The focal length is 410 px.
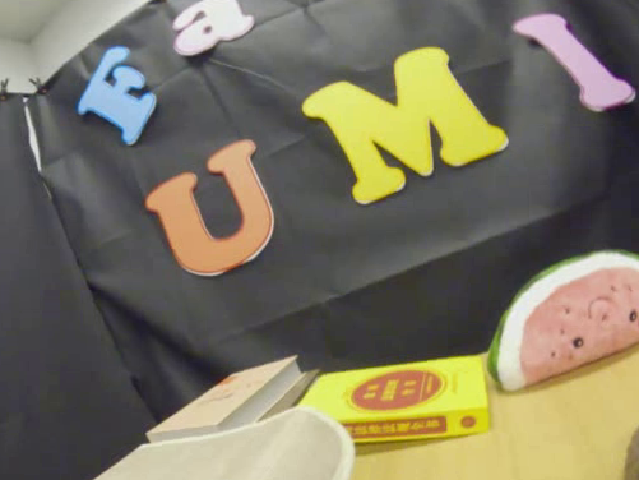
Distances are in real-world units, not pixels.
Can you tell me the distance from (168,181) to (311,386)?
694 millimetres

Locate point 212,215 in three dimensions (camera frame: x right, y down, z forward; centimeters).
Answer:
(-25.3, -7.4, 96.8)

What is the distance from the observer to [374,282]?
0.838 m

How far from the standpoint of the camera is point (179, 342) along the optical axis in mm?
961

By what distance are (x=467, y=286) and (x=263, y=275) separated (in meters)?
0.445

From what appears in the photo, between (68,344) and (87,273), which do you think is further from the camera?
(87,273)

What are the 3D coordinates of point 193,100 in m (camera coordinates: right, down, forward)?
(-0.307, -0.437, 0.991)

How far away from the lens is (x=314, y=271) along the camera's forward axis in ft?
2.897

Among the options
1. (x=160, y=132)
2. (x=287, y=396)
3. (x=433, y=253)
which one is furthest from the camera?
(x=160, y=132)

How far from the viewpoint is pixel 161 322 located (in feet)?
3.193

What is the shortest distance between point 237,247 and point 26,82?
1.196 metres

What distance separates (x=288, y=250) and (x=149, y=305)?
0.411 m

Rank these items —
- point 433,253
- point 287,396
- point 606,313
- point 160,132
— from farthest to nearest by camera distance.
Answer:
point 160,132 → point 433,253 → point 287,396 → point 606,313

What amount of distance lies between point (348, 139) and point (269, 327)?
1.678ft

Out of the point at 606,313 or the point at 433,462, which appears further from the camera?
the point at 606,313

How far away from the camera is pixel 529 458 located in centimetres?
31.6

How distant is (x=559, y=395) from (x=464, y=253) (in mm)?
406

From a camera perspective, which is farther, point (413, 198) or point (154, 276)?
point (154, 276)

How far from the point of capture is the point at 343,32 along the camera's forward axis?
86.6 cm

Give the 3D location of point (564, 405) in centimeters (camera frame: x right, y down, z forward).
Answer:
(30.8, 20.1, 39.3)

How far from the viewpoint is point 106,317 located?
3.373 ft

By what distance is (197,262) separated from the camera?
97.6 cm

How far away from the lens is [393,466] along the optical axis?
403 mm
